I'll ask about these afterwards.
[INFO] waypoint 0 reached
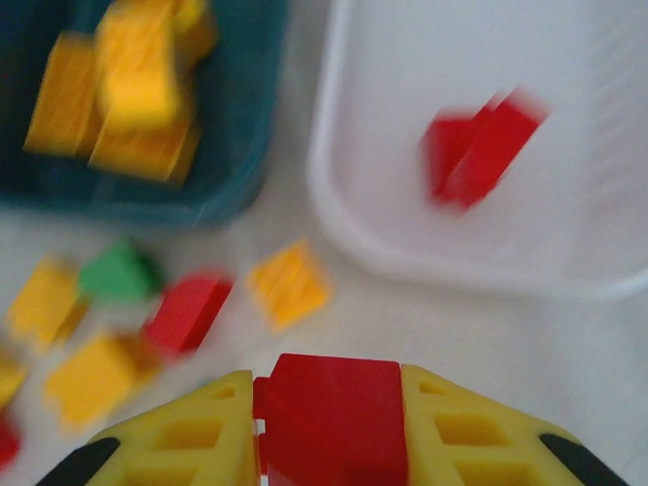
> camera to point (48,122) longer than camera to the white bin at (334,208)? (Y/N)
Y
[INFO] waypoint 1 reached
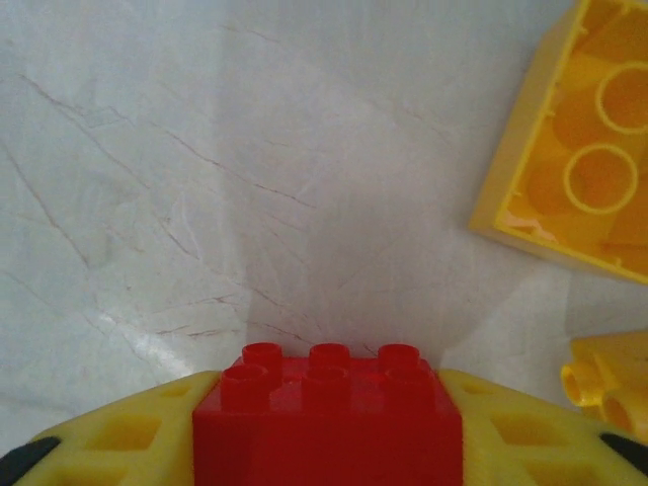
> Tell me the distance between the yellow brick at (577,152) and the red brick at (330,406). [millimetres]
approx. 66 mm
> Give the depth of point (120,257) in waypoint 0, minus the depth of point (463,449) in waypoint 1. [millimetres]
141 mm
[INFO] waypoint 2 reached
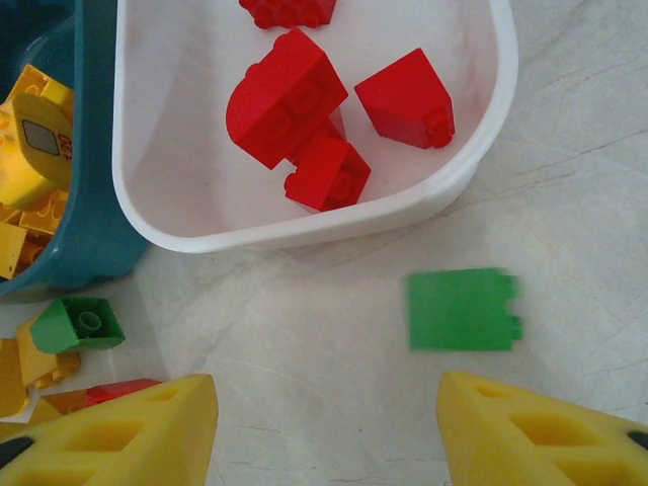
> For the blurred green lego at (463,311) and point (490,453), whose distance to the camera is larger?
the blurred green lego at (463,311)
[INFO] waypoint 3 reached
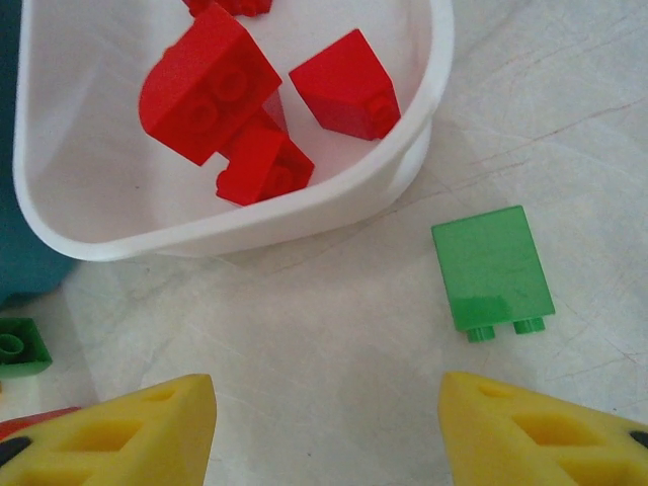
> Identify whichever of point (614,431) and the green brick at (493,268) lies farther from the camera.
the green brick at (493,268)
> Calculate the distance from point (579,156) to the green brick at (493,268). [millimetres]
approx. 57 mm
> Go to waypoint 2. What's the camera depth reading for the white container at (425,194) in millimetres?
approx. 119 mm
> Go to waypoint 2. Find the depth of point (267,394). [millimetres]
approx. 197 mm
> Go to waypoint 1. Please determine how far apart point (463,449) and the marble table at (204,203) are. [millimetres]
approx. 80 mm
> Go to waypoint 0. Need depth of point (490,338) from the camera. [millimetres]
approx. 219 mm
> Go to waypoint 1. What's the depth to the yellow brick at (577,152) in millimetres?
approx. 74 mm
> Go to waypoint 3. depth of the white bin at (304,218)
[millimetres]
approx. 120 mm
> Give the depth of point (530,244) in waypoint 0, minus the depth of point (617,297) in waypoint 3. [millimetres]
92 mm
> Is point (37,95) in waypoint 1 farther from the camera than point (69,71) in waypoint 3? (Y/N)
N
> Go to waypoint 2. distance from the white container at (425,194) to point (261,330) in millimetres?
approx. 121 mm
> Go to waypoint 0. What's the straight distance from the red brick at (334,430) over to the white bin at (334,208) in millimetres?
approx. 110 mm
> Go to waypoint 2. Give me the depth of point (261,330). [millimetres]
approx. 205 mm
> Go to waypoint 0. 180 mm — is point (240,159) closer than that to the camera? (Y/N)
N
